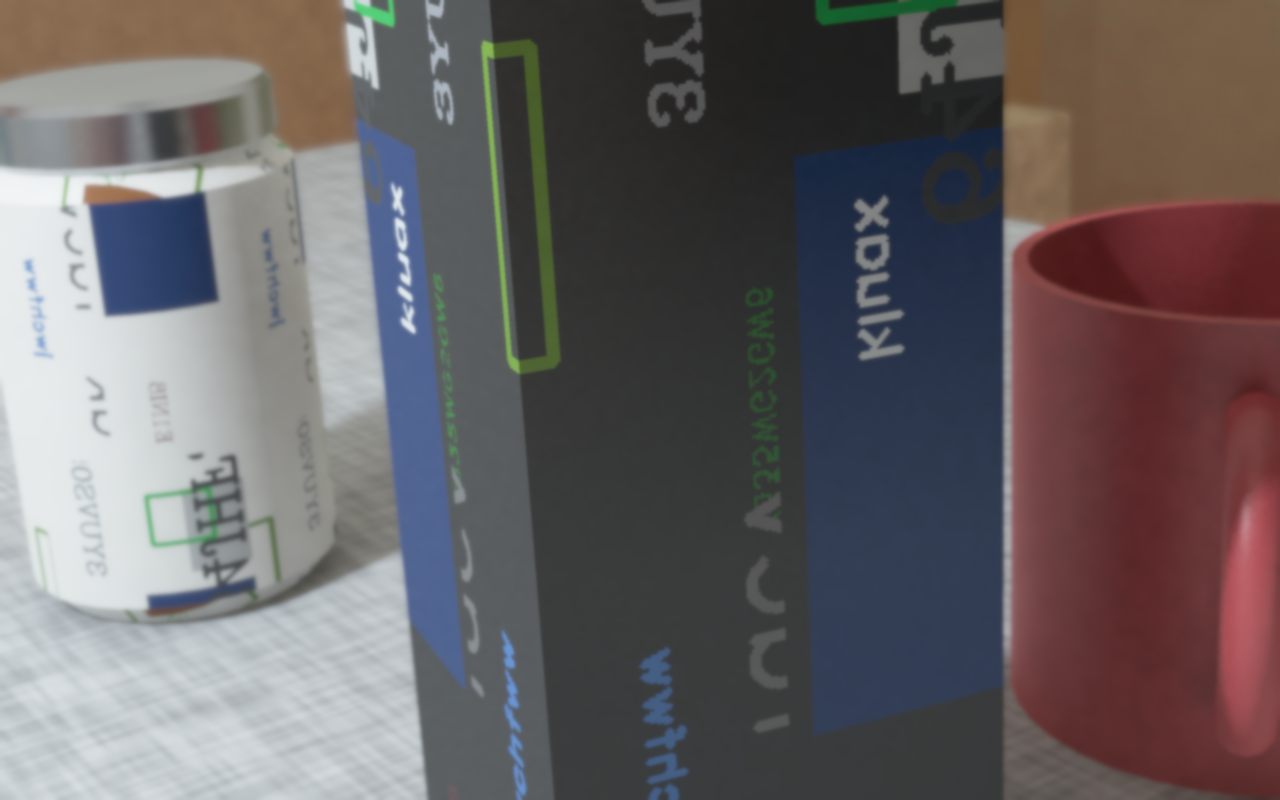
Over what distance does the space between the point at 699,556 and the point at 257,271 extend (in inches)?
7.90

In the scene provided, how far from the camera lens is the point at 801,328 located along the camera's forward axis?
264 mm

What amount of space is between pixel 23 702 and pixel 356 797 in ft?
0.298

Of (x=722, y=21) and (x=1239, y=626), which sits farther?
(x=1239, y=626)

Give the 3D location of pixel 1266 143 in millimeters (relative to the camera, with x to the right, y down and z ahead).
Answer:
(983, -402, 3100)

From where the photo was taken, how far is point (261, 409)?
17.54 inches

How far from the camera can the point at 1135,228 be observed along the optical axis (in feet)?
1.337

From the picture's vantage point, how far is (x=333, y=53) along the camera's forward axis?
238.2cm

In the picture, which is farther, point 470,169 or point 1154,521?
point 1154,521

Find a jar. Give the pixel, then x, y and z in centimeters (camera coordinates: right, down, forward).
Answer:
(159,339), at (-10.4, -1.3, 42.9)

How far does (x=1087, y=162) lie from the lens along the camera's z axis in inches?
130.35

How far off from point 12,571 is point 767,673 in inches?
10.77

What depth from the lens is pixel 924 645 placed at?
287mm

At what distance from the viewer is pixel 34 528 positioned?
0.456m

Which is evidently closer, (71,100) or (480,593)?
(480,593)

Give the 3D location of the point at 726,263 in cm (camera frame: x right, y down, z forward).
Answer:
(1.1, -1.8, 25.7)

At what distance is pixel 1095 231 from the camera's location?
1.323 ft

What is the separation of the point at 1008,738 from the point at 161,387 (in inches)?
7.68
